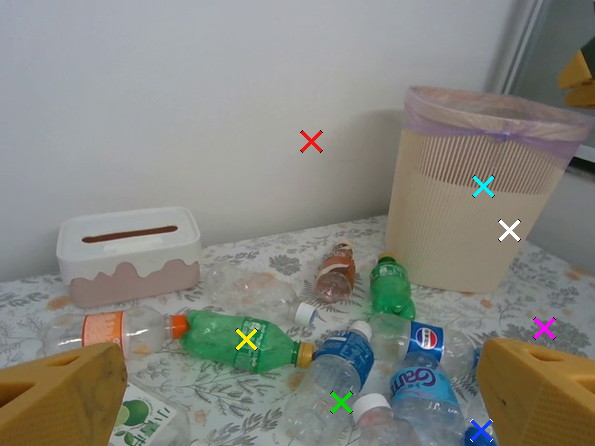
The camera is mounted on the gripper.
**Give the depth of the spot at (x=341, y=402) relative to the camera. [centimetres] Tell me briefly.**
38.6 cm from the camera.

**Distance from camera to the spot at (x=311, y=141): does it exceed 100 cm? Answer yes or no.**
No

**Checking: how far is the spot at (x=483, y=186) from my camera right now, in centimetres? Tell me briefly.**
Somewhere near 52.5 cm.

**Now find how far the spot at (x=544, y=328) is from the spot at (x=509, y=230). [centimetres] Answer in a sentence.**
I get 16.8 cm.

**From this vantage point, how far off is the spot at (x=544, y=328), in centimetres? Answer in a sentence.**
The spot at (x=544, y=328) sits about 57.6 cm away.

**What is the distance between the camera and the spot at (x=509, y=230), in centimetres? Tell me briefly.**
Around 56.3 cm.

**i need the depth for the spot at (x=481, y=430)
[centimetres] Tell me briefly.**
37.9 cm.

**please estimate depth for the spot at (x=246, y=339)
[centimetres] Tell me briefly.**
Depth: 42.7 cm.

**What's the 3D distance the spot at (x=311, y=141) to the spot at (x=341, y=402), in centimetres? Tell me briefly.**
Around 50.9 cm, point to point.

